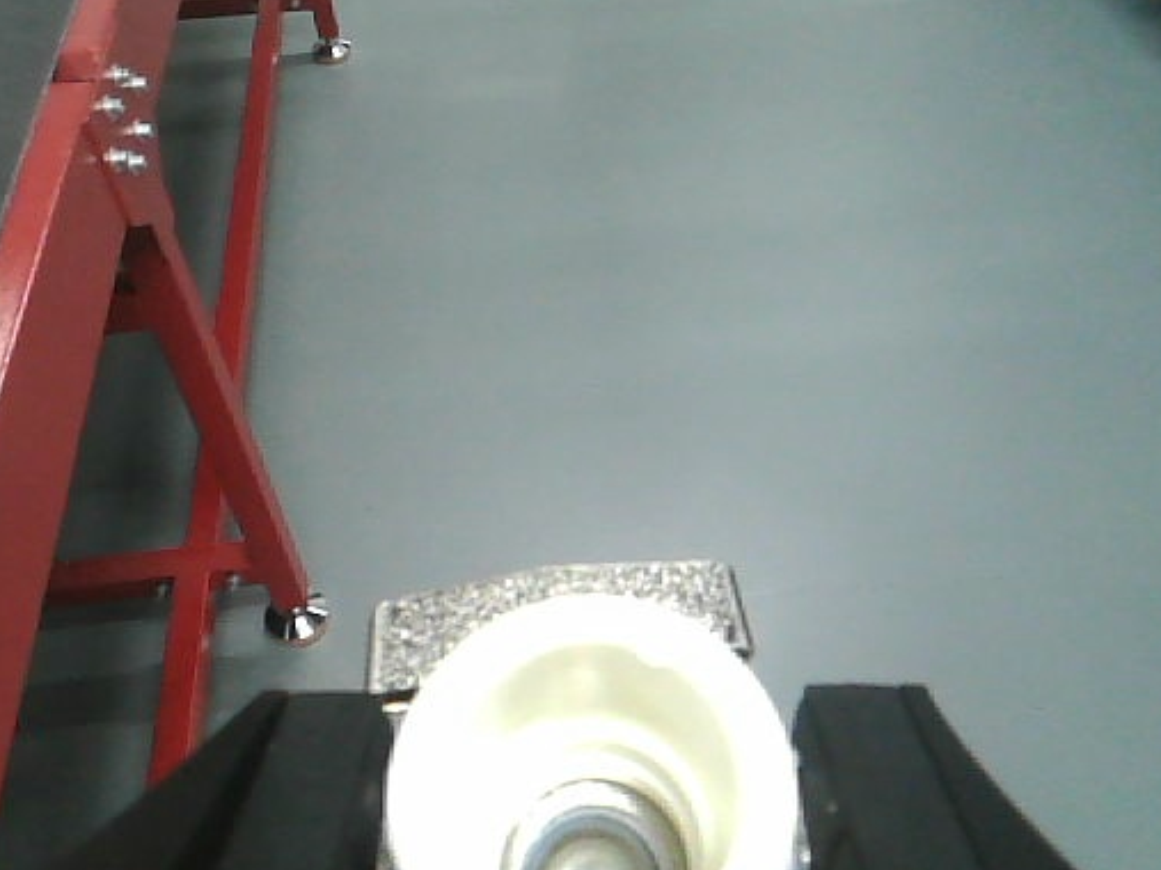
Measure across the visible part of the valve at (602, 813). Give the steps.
Physical size ≈ 4.2 cm
Opposite edges: (388, 817), (798, 810)
Size in the image = √((798 - 388)² + (817 - 810)²) = 410 px
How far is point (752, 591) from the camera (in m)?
1.46
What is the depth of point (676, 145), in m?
2.01
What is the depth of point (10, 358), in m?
0.65
